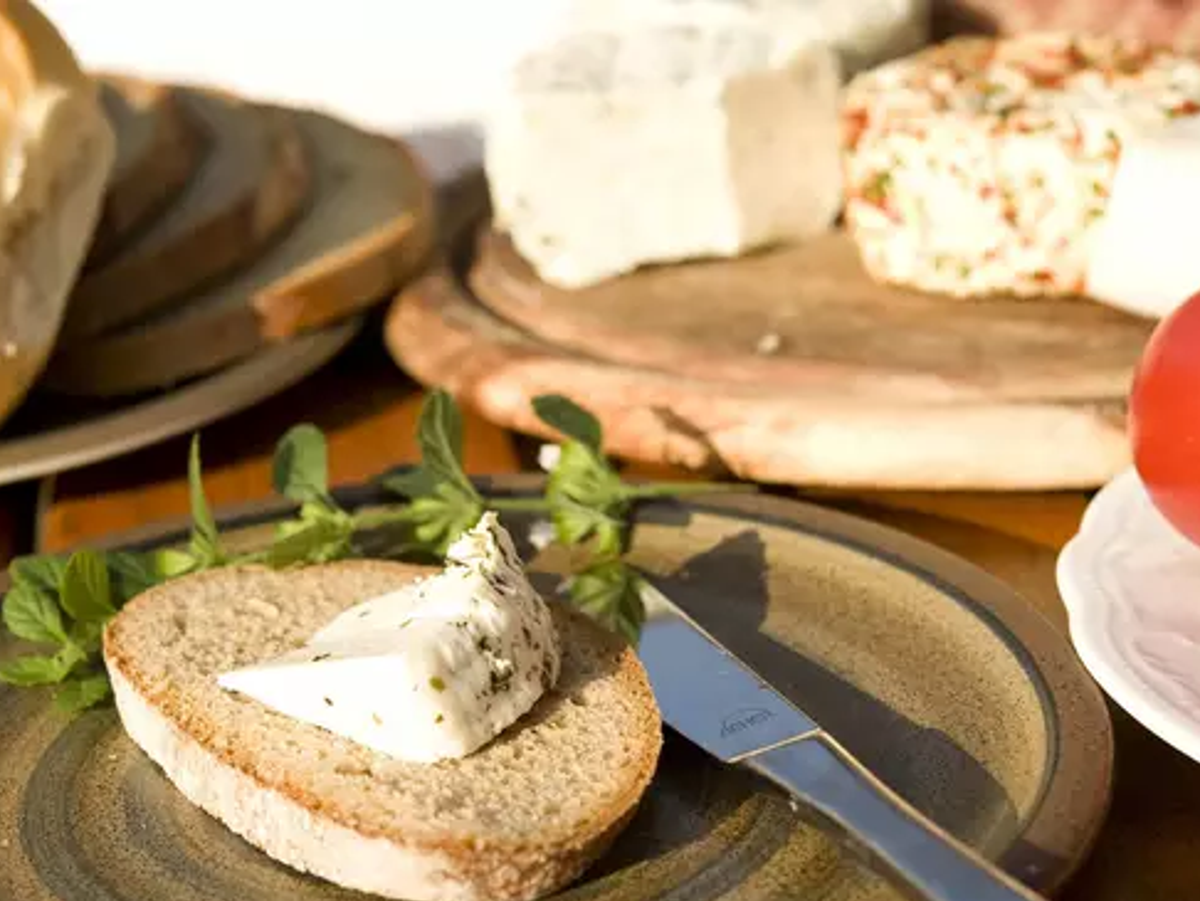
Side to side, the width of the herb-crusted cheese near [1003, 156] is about 10.3 centimeters.
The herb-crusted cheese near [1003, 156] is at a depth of 72.9 centimeters.
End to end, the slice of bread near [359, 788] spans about 10.0 centimeters.
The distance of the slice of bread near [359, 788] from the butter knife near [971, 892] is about 11.6 centimeters.
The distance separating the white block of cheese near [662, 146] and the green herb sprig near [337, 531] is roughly 22.9 centimeters.
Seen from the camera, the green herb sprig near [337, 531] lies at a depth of 58.9 centimeters.
